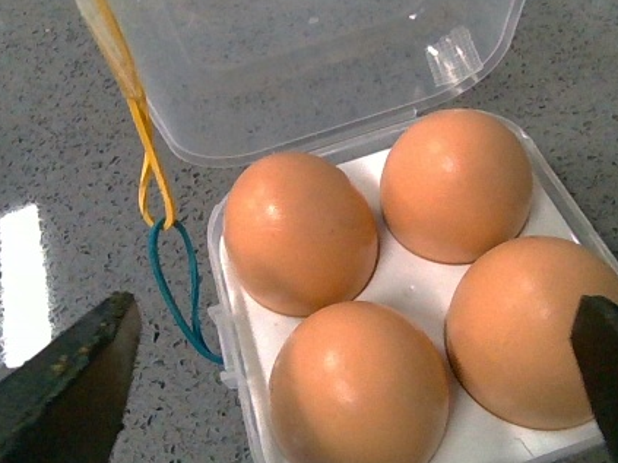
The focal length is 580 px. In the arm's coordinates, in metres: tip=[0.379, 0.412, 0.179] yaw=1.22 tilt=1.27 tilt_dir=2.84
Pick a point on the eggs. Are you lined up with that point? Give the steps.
Eggs: pixel (352, 313)
Spot straight below the gripper: (354, 363)
Gap right in the image ≈ 0.000 m
Gap up in the image ≈ 0.012 m
Image right, in the arm's axes = (cos(yaw), sin(yaw)) = (cos(1.22), sin(1.22)) = (0.344, 0.939)
Image up, in the arm's axes = (-sin(yaw), cos(yaw)) = (-0.939, 0.344)
Move = gap right × image right + gap up × image up = 0.000 × (0.344, 0.939) + 0.012 × (-0.939, 0.344) = (-0.011, 0.004) m
New position = tip + move = (0.379, 0.412) + (-0.011, 0.004) = (0.368, 0.416) m
Length of the move = √((-0.011)² + 0.004²) = 0.012 m
Lined up (within 0.02 m)? 0.012 < 0.02, so yes
